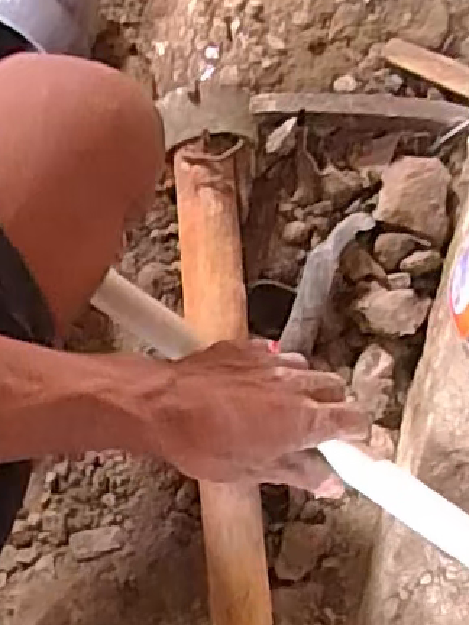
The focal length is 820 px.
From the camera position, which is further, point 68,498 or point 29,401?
point 68,498

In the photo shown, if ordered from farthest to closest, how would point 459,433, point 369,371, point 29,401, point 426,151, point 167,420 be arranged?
point 426,151, point 369,371, point 459,433, point 167,420, point 29,401

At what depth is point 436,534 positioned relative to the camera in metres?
0.494

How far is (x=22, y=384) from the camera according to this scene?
35.9 cm

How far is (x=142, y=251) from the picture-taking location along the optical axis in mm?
658

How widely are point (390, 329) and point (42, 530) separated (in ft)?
0.967

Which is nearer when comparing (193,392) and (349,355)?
(193,392)

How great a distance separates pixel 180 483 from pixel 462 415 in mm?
205

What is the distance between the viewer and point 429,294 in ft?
2.152

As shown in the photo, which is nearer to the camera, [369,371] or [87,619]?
[87,619]

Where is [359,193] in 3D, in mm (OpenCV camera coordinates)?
(101, -95, 672)

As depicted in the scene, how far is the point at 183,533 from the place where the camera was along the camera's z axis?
572 mm

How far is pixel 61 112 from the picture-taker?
437mm

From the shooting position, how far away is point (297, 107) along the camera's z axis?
26.13 inches

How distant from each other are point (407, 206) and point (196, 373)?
0.285 metres

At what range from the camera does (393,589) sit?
51.0 cm

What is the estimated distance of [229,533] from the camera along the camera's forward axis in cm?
51.9

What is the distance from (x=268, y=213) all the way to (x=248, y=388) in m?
0.237

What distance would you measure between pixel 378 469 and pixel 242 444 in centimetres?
10.4

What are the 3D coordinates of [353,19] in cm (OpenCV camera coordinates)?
(10.1, -24.4, 71.8)

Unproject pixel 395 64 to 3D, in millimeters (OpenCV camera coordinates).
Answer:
(136, -206, 710)

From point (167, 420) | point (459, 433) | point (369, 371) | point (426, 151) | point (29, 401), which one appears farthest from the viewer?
point (426, 151)

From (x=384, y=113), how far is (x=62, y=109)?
321 mm
